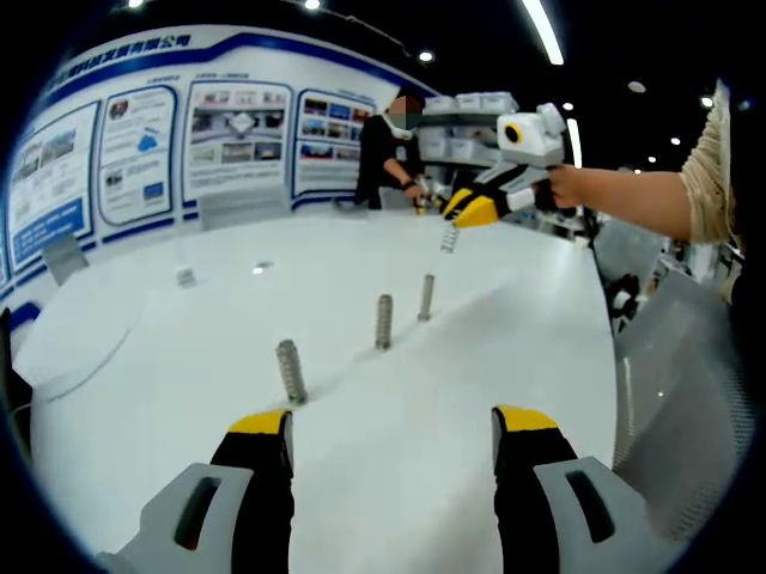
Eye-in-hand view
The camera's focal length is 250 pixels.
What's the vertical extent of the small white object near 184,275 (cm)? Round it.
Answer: 4
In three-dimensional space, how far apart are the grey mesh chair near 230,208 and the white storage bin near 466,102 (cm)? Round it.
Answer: 248
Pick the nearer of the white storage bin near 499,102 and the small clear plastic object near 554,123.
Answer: small clear plastic object
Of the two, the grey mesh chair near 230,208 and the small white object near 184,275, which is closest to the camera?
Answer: small white object
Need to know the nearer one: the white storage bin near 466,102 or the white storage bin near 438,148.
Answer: white storage bin near 466,102
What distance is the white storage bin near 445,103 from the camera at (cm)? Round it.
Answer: 210
